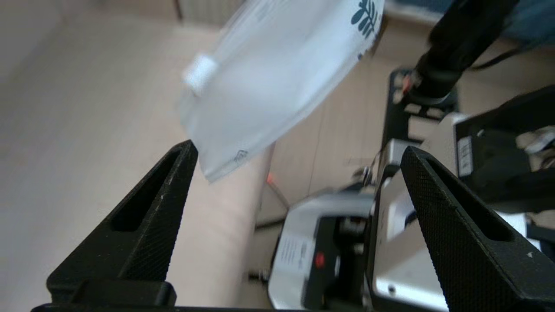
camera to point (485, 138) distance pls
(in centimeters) I'd say 26.3 centimeters.
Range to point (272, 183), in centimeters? 112.2 centimeters, roughly.
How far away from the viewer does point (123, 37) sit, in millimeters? Depth: 427 millimeters.
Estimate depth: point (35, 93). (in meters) 0.364 meters or so.
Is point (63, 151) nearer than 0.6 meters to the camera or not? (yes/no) Yes.
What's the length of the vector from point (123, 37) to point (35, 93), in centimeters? Roughly 14.4 centimeters in a straight line.
